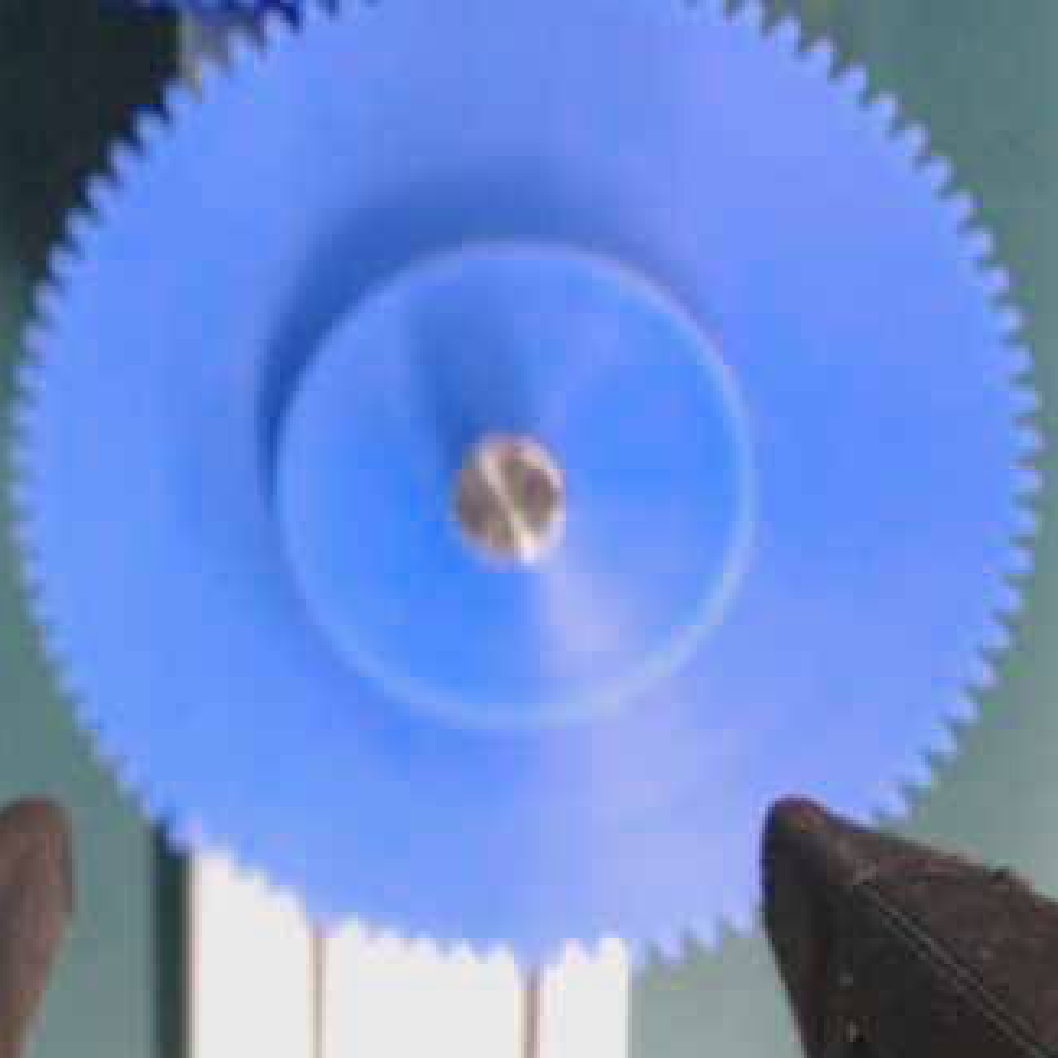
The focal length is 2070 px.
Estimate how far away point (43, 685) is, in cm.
30.5
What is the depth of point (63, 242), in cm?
29.5
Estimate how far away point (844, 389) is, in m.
0.239
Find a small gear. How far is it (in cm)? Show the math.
Position in the image: (525, 408)
Edge pixels: (17, 480), (1033, 480)
Apparent span = 1033 - 17 = 1016 px
Real span ≈ 12.0 cm
Depth = focal length * real span / apparent span = 2070 * 12.0 / 1016 = 24.4 cm
